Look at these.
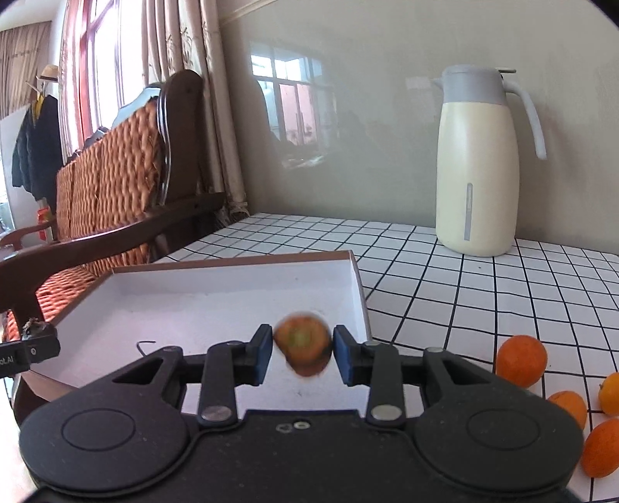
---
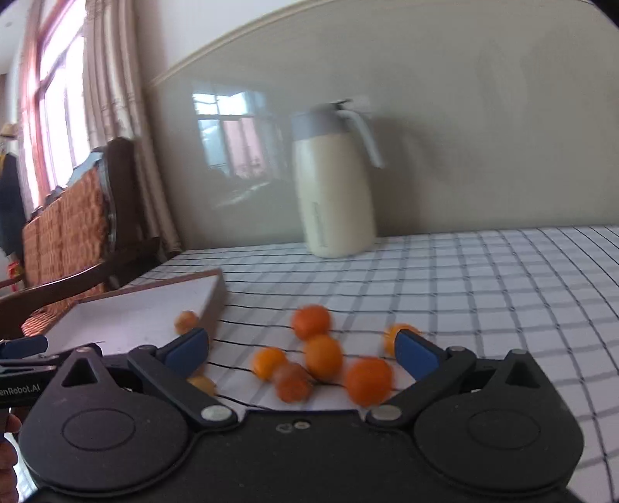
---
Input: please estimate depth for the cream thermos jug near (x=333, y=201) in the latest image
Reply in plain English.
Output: The distance between the lens and the cream thermos jug near (x=333, y=201) in the latest image is 47.0 centimeters.
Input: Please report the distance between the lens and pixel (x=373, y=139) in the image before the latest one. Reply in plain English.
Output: Measured from the camera, pixel (x=373, y=139) in the image before the latest one is 50.6 centimeters away.
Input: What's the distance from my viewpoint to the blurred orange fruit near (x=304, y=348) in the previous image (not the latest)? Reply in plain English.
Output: The range from the camera to the blurred orange fruit near (x=304, y=348) in the previous image (not the latest) is 12.7 centimeters.
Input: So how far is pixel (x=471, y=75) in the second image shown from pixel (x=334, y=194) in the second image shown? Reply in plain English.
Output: As the crow flies, pixel (x=471, y=75) in the second image shown to pixel (x=334, y=194) in the second image shown is 37.4 centimeters.
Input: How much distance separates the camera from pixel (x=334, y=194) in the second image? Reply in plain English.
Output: Pixel (x=334, y=194) in the second image has a depth from the camera of 46.7 centimeters.
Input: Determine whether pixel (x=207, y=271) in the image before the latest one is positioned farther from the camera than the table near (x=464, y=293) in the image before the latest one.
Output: Yes.
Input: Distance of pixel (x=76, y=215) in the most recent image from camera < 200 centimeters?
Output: Yes.
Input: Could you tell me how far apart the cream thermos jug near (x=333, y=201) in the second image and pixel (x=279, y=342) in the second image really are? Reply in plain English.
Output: In the real scene, the cream thermos jug near (x=333, y=201) in the second image and pixel (x=279, y=342) in the second image are separated by 26.1 centimeters, point to point.
